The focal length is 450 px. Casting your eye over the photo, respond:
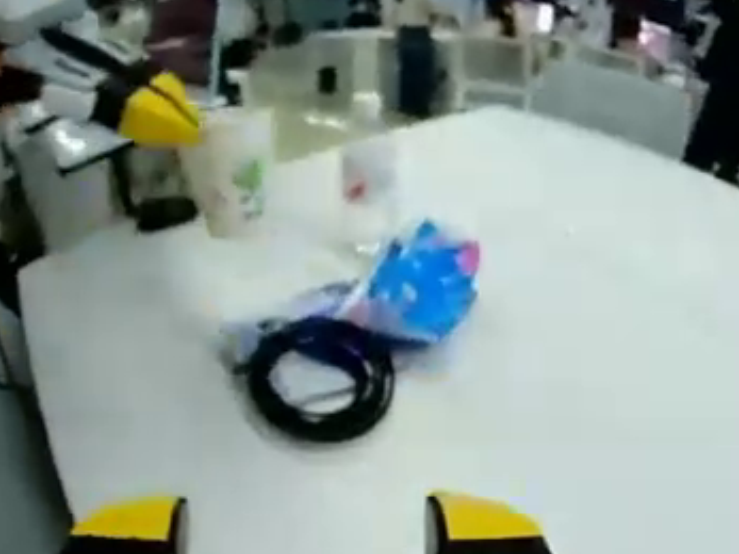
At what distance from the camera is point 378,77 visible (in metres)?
4.124

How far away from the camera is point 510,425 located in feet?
1.035

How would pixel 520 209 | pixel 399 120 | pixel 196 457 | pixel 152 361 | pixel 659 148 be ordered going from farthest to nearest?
1. pixel 399 120
2. pixel 659 148
3. pixel 520 209
4. pixel 152 361
5. pixel 196 457

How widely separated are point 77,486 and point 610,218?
2.323 ft

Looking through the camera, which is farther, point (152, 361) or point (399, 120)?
point (399, 120)

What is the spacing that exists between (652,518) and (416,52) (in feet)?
12.422

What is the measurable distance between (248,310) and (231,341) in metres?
0.069

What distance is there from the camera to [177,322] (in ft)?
1.377

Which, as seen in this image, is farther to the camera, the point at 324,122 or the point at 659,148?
the point at 324,122

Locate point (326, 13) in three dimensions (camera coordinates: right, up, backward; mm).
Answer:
(-375, 3014, -4530)

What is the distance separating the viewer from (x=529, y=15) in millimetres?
3077

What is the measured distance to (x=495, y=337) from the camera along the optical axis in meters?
0.397

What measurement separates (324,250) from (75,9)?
37.9cm

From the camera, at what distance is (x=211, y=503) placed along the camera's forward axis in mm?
259

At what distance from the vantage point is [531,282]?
0.467 meters

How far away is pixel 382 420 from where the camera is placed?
32.3 centimetres

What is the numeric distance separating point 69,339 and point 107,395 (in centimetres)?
11.3

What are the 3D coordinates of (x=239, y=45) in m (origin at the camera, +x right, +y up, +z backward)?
(-1.436, 2.771, -4.698)

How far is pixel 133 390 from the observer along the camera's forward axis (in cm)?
34.1

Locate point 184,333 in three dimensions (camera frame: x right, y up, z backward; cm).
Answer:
(-17.7, -5.4, -40.5)

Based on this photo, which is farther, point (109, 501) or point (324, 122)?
point (324, 122)

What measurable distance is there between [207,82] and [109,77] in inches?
16.95

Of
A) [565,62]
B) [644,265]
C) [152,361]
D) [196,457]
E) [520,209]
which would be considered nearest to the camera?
[196,457]
